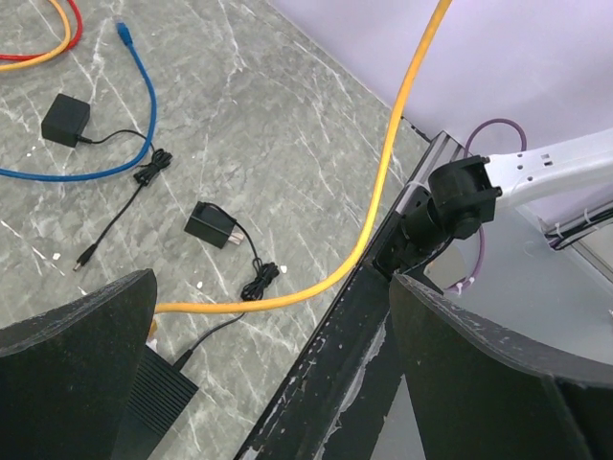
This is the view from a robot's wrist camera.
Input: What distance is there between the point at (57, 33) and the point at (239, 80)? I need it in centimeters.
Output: 24.7 centimetres
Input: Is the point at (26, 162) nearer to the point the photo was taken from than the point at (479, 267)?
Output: yes
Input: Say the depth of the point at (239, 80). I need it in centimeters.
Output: 62.8 centimetres
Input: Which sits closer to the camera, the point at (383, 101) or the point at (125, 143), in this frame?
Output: the point at (125, 143)
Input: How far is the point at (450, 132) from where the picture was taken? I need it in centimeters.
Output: 81.4 centimetres
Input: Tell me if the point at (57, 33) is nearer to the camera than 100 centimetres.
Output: yes
